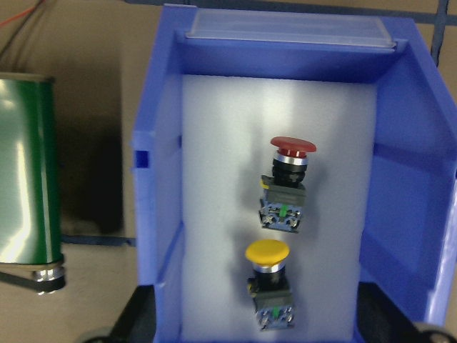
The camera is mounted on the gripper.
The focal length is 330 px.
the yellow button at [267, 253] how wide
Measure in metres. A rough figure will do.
Roughly 0.03 metres.
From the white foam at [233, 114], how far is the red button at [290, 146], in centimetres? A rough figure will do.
Roughly 6 centimetres in a straight line.
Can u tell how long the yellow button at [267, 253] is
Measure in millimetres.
Estimated 42 millimetres.
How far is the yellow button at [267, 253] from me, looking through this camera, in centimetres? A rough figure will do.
About 31 centimetres.
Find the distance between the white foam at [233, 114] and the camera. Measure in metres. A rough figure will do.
Estimated at 0.31 metres.
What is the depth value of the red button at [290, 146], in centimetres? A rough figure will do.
I'd estimate 28 centimetres.
